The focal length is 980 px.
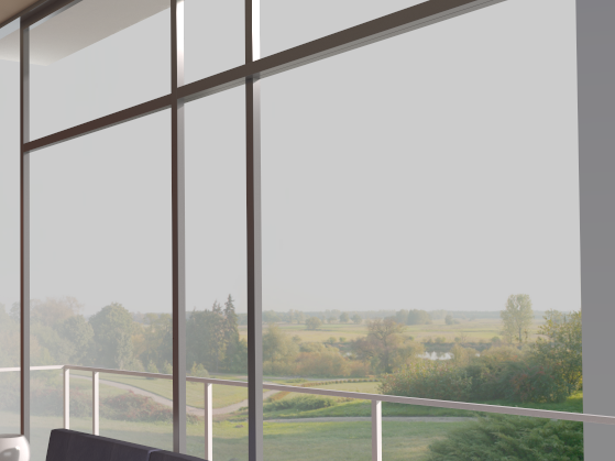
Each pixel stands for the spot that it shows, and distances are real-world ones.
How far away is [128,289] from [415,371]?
7068 millimetres

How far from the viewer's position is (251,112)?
12.6ft

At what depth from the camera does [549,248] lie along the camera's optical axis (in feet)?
76.0

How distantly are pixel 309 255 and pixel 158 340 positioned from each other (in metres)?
4.11

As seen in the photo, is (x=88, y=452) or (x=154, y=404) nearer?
(x=88, y=452)

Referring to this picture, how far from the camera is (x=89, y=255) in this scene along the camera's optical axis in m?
23.1

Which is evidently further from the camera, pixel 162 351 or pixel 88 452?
pixel 162 351

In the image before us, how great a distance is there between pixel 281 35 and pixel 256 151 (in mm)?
20188

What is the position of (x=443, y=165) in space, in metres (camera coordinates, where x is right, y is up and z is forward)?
(3.21, 1.52, 23.31)

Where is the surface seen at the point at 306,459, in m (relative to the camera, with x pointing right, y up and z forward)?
(-0.02, -5.39, 22.76)

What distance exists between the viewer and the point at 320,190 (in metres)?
23.3

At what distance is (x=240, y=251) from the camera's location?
75.9 feet

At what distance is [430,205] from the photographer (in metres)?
23.2

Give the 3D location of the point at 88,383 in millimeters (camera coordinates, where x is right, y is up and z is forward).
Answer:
(-5211, -3638, 22884)

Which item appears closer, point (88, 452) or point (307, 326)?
point (88, 452)

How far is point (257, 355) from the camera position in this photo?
3.78 metres

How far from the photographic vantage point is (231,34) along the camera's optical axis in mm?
23548

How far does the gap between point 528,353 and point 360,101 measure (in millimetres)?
7129

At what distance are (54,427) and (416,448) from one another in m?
8.59

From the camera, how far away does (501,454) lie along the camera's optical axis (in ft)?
74.7

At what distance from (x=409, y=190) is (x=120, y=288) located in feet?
23.8
